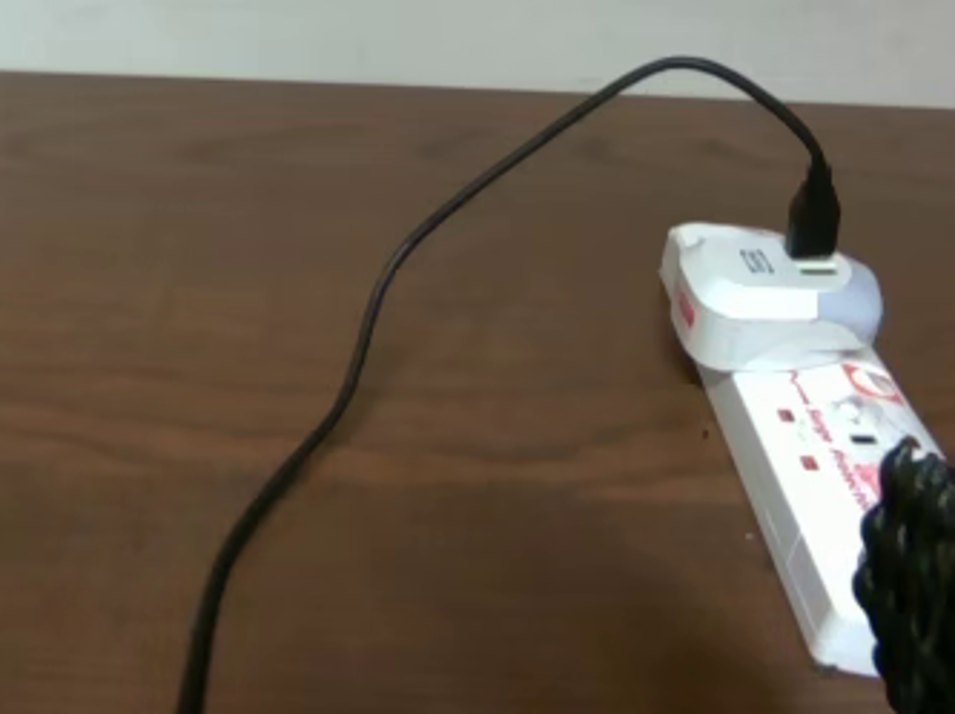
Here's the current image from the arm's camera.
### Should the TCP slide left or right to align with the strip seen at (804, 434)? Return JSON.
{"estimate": "right"}

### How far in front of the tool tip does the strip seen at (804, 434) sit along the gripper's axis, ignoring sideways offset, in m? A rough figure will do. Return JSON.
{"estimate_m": 0.18}

